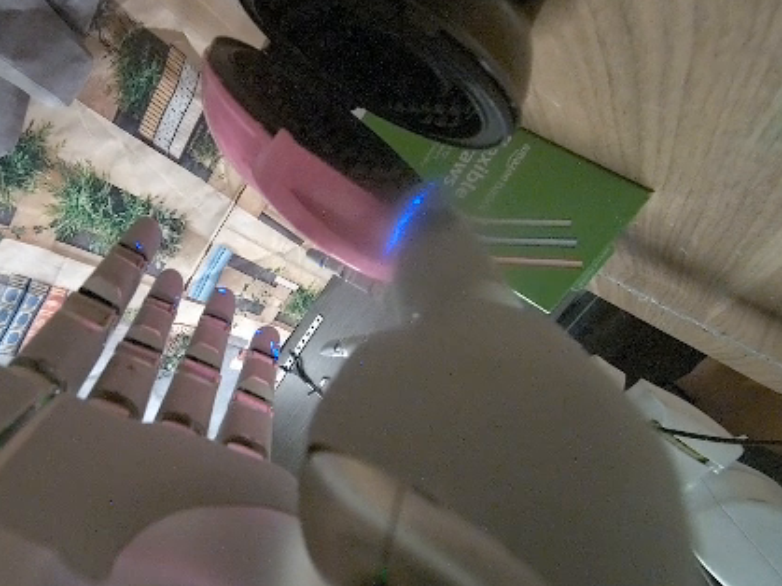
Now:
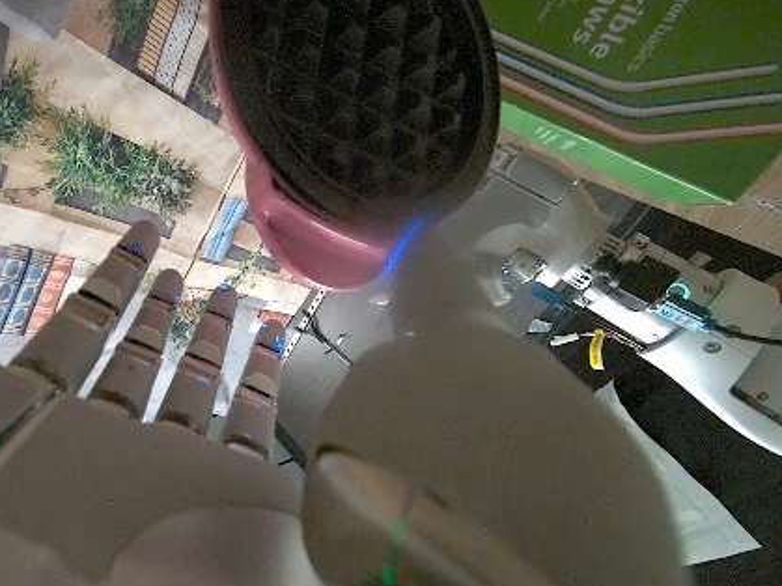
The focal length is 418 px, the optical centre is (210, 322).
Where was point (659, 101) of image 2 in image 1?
[499, 234]
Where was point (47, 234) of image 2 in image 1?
[46, 267]
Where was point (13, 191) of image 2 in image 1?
[19, 229]
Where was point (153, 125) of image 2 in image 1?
[149, 180]
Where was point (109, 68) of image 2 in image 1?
[113, 131]
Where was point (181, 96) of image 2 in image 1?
[176, 157]
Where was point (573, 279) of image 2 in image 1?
hidden
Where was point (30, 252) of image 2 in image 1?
[29, 282]
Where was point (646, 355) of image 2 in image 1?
hidden
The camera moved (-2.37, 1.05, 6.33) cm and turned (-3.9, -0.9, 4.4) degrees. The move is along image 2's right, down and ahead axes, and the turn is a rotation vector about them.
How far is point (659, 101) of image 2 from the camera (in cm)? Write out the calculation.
Same point in image 1: (499, 234)
Lens distortion: small, but non-square pixels can throw off triangulation
Depth by eye ≈ 18.8 cm
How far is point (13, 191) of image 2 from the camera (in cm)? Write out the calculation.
Same point in image 1: (19, 229)
Lens distortion: small, but non-square pixels can throw off triangulation
Depth by eye ≈ 53.8 cm
